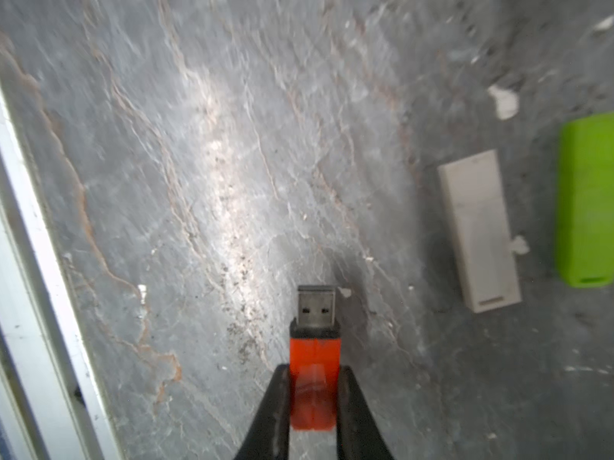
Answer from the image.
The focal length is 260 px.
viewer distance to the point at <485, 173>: 0.091 meters
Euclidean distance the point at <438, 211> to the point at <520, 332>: 0.063 meters
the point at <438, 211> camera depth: 0.102 meters
